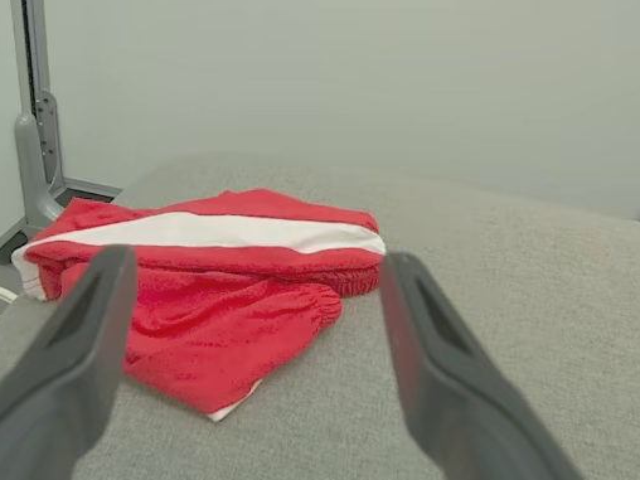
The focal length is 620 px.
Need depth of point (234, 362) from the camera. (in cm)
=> Its depth is about 33.2 cm.
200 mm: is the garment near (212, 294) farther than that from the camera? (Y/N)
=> Y.
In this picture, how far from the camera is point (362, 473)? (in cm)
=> 30.9 cm, roughly.
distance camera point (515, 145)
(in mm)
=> I'd say 947 mm.
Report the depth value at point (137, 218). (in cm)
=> The camera is 41.4 cm from point (137, 218).
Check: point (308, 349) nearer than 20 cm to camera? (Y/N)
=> N.
